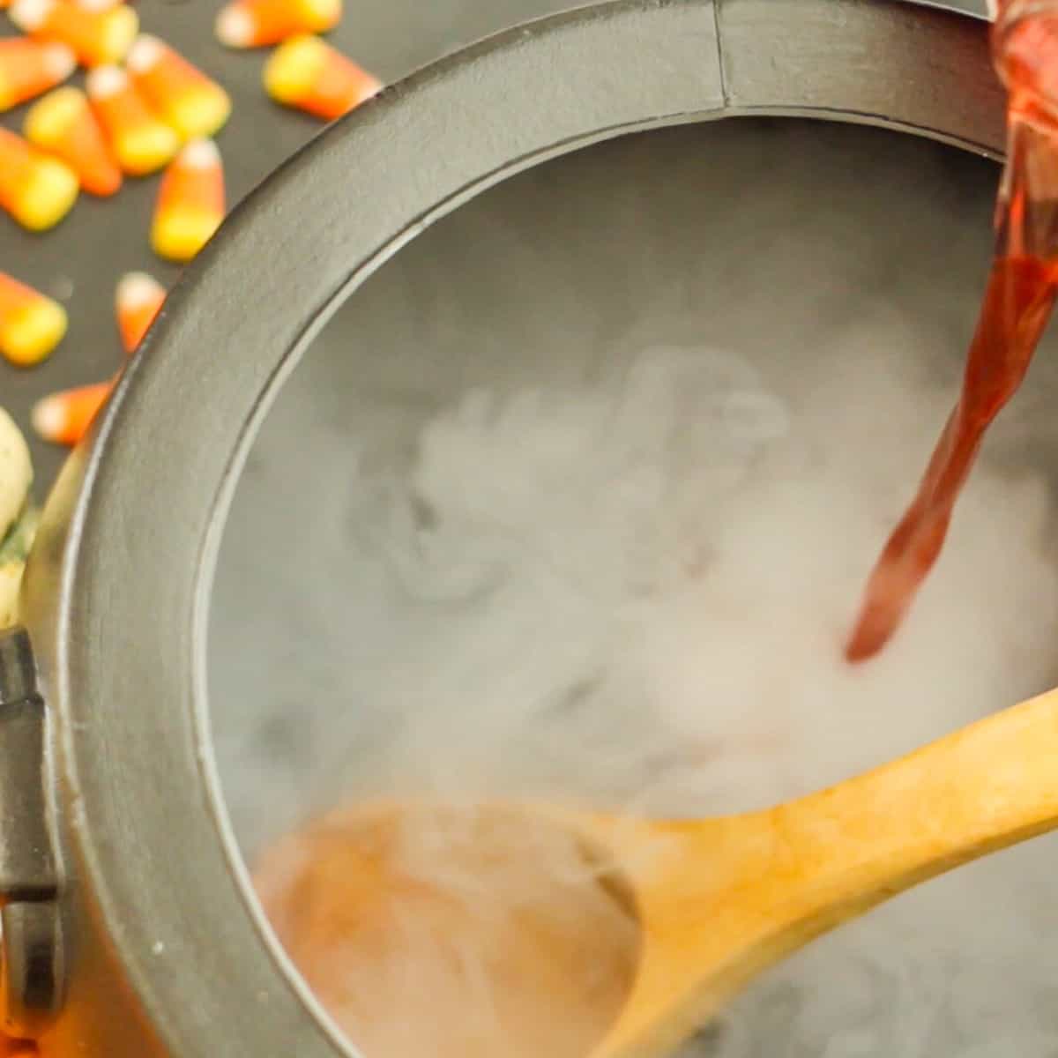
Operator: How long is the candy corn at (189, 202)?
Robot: 0.8 inches.
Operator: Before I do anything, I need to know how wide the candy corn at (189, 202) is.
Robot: 0.5 inches.
